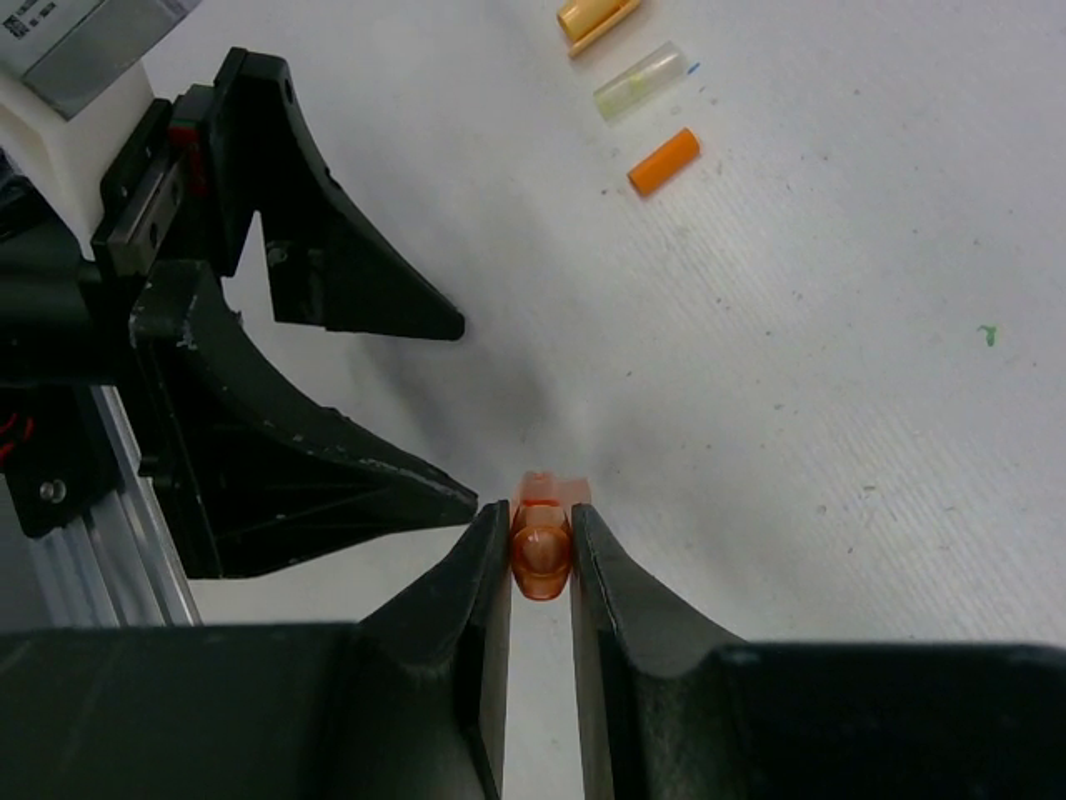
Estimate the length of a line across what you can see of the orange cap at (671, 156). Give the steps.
True span ≈ 3.0 cm
Edges: (635, 186), (695, 138)
Span in pixels = √((695 − 635)² + (186 − 138)²) = 77 px
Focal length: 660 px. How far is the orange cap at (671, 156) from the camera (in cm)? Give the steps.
Distance from the camera = focal length × true span / span in pixels = 660 × 3.0 / 77 = 25.7 cm
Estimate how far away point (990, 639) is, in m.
0.225
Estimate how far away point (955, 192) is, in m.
0.241
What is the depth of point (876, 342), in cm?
24.5
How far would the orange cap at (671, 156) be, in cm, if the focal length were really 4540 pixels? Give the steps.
Distance from the camera = focal length × true span / span in pixels = 4540 × 3.0 / 77 = 176.9 cm
